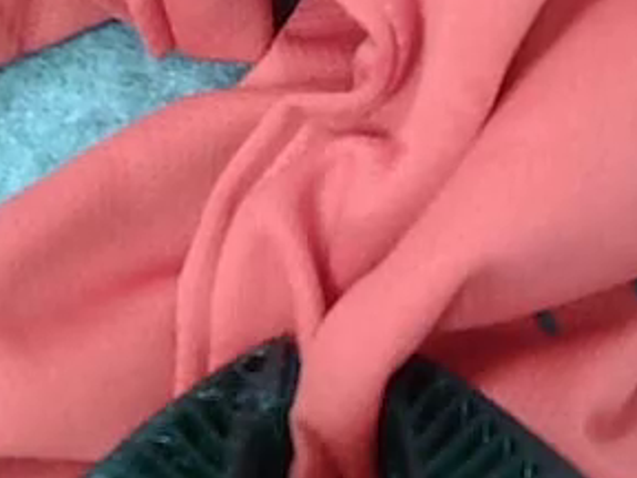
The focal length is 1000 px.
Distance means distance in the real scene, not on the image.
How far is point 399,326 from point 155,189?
0.124 ft

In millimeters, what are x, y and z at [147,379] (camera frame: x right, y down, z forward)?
(-21, 18, 128)

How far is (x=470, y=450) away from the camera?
0.11m

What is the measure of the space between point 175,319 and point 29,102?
40 millimetres

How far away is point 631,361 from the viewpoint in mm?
126

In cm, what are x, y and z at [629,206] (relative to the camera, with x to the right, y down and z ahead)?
(3.4, -0.4, 10.8)

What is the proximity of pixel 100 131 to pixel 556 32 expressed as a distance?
67 mm

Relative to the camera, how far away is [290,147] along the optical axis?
0.13m

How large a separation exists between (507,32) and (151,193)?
4.9 cm

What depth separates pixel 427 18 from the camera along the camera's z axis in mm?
118

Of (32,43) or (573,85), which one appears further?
(32,43)

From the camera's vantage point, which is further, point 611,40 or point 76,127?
point 76,127

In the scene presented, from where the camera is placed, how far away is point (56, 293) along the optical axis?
0.13 m

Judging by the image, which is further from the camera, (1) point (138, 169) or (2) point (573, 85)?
(1) point (138, 169)

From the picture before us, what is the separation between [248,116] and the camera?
0.13 metres

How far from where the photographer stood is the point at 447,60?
0.379 ft

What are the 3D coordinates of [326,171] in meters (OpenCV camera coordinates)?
(0.001, -0.008, 0.125)

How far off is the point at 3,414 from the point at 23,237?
0.070 feet

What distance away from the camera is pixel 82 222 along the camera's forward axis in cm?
12.8

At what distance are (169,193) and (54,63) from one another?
0.03 m

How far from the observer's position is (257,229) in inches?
4.91
